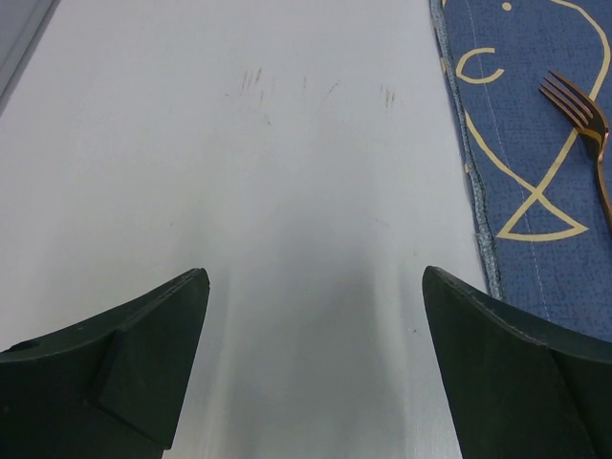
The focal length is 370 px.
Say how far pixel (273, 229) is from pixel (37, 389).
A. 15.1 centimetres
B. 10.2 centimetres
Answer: A
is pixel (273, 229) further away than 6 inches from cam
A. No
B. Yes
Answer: B
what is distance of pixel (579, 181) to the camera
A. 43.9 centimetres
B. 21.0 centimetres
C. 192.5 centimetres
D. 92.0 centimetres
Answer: B
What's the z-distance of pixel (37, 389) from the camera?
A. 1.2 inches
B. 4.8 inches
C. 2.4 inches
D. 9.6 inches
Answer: C
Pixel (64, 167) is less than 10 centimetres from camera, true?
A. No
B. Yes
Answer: A
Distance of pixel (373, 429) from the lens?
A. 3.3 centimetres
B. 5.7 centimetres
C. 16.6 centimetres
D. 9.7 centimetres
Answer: C
